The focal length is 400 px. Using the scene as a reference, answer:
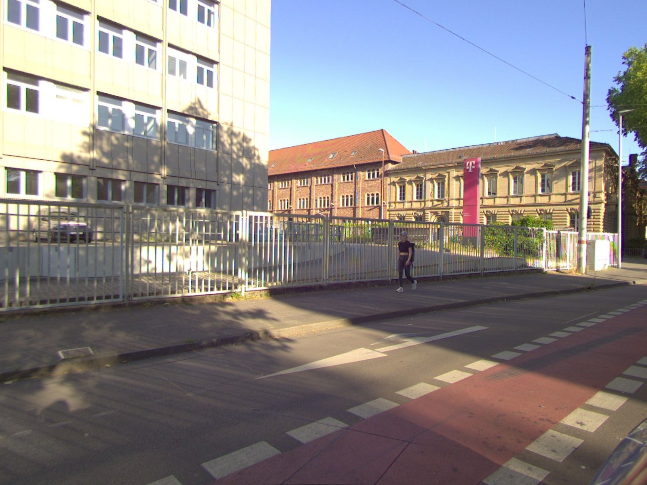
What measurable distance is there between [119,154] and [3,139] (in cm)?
617

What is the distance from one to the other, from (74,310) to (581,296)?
1294 cm

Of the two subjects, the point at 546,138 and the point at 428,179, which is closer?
the point at 546,138

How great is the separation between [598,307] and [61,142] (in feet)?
90.0

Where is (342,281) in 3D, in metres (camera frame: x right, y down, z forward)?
(0.53, 1.05, 11.22)

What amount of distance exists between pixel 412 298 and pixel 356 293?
1.43m

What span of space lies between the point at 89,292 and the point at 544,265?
58.0 ft

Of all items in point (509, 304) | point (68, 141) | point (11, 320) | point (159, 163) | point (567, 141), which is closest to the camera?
point (11, 320)

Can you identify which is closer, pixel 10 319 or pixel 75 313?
pixel 10 319

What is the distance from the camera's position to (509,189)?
44.2 m

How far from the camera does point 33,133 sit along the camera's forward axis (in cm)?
2278

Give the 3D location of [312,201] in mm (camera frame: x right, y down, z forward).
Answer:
(-1792, -6219, 63602)

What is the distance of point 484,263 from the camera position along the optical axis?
50.5ft

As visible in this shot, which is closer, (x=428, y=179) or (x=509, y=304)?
(x=509, y=304)

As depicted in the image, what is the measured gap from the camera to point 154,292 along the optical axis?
26.8ft

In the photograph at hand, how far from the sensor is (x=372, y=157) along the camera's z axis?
5615 cm

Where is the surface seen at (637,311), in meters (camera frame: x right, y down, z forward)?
(7.09, 1.50, 9.21)

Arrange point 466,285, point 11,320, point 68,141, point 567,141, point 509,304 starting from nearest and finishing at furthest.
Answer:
point 11,320
point 509,304
point 466,285
point 68,141
point 567,141

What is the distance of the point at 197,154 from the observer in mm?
30649

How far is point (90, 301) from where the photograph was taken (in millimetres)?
7268

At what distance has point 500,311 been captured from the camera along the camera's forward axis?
30.1ft

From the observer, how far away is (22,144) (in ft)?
73.1

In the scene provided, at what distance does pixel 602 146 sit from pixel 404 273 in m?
37.6
